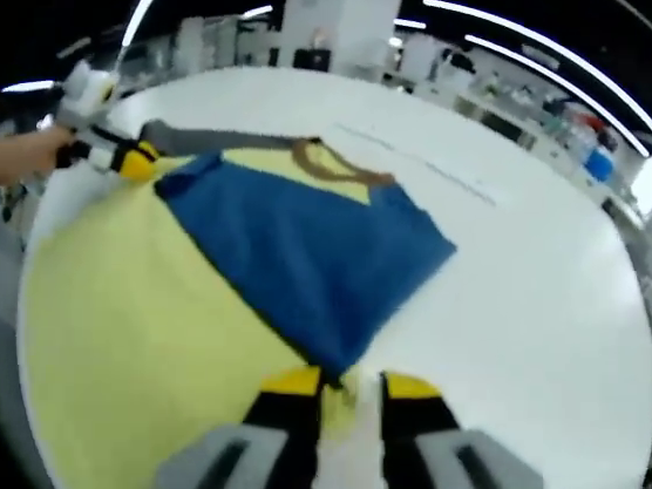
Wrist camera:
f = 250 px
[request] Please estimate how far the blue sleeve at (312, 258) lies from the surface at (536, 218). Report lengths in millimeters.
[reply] 337 millimeters
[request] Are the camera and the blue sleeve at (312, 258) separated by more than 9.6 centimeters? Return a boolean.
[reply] true
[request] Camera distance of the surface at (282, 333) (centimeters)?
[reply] 13.3 centimeters
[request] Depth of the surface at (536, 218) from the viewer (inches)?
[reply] 10.5 inches
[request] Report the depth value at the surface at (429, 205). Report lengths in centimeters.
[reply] 24.8 centimeters
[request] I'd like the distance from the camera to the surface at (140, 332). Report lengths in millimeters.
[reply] 120 millimeters
